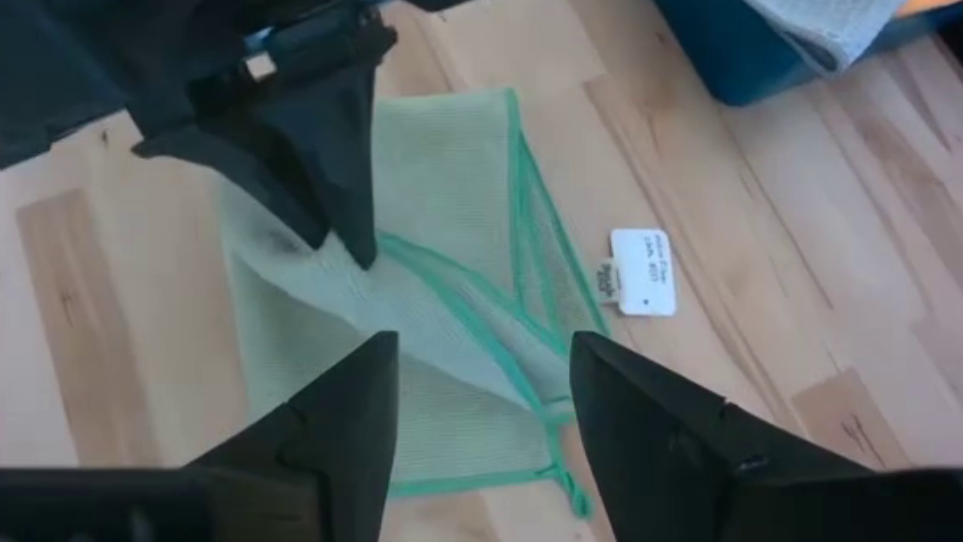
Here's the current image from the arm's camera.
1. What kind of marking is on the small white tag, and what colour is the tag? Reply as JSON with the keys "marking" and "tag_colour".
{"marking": "printed text", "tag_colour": "white"}
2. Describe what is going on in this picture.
Black robot grippers are over a pale mesh fabric item with green edging on a wooden surface, with a white tag beside it and a dark blue container at the top right.
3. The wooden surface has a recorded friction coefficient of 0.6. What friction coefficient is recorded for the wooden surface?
0.6
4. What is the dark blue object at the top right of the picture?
A bin or container
5. Planning a pinch grasp on the white tag at pixel x=640, y=273: how wide is it, in inches? Just the number.
1.7
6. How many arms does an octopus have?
Eight
7. What depth does the camera see the white tag at pixel x=640, y=273 at, in inches? Just the number.
12.6
